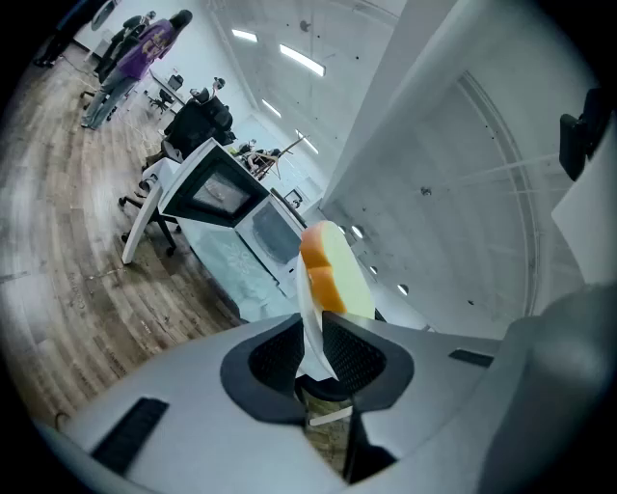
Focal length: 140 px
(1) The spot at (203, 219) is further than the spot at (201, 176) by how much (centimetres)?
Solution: 13.3
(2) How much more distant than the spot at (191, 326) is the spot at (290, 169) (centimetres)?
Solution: 434.8
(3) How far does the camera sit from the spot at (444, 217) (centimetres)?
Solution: 210.8
